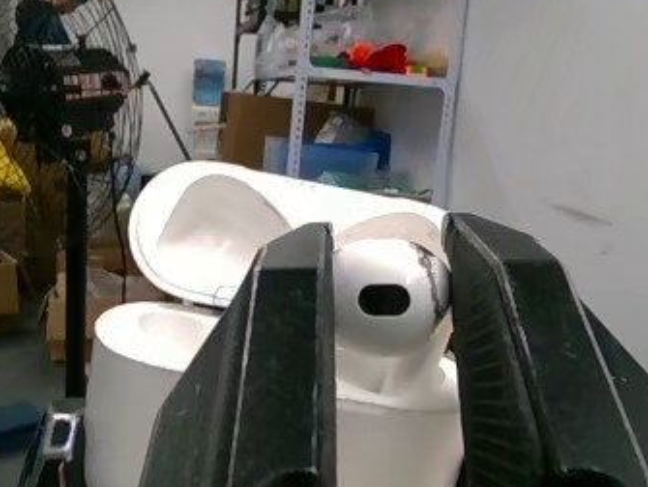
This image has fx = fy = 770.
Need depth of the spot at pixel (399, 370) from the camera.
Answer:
4.1 inches.
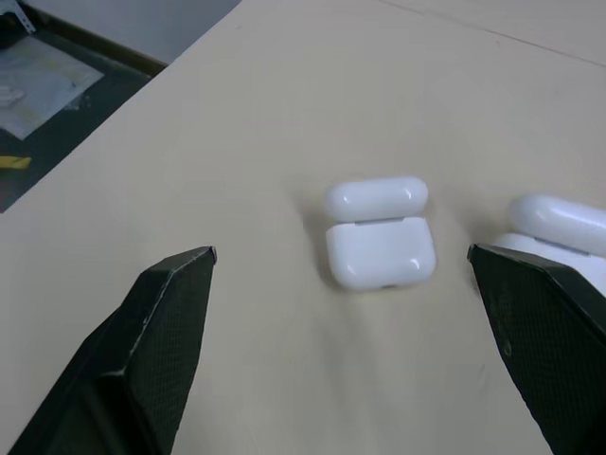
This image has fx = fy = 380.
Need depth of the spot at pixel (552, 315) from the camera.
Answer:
2.7 inches.
